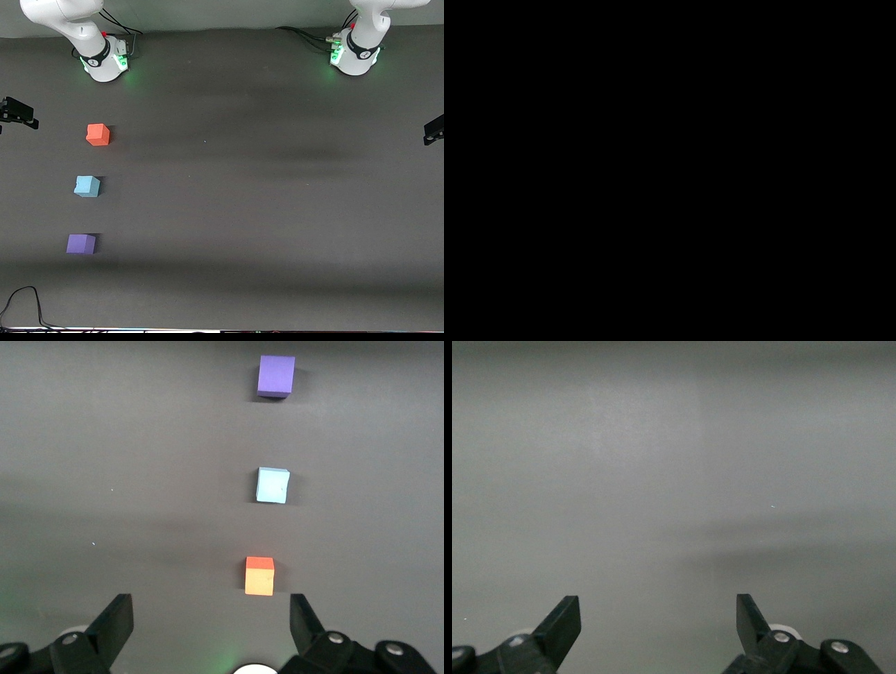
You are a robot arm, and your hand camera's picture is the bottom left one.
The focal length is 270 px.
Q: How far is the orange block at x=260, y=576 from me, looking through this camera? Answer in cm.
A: 57.6
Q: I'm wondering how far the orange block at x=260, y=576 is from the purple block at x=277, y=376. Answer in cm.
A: 39.6
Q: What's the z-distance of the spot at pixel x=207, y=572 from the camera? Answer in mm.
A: 650
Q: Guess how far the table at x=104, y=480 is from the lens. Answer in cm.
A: 62.3
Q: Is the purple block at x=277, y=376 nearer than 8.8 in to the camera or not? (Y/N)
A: N.
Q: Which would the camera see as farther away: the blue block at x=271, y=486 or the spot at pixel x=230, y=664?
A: spot at pixel x=230, y=664
